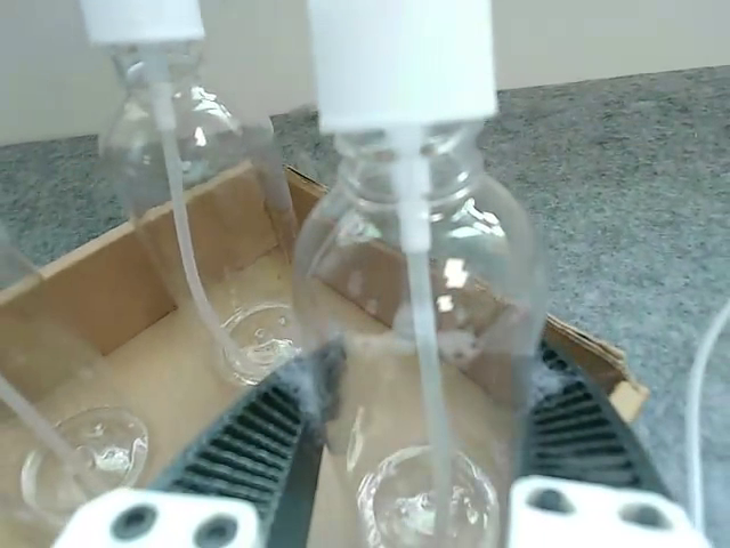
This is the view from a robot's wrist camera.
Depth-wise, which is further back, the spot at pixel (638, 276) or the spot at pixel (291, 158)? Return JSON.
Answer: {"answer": "spot at pixel (291, 158)"}
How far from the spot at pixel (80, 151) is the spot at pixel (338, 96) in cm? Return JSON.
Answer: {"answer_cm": 31.1}
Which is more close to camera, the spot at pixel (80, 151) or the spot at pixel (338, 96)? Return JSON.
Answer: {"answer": "spot at pixel (338, 96)"}
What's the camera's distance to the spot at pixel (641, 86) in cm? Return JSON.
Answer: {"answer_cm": 29.0}
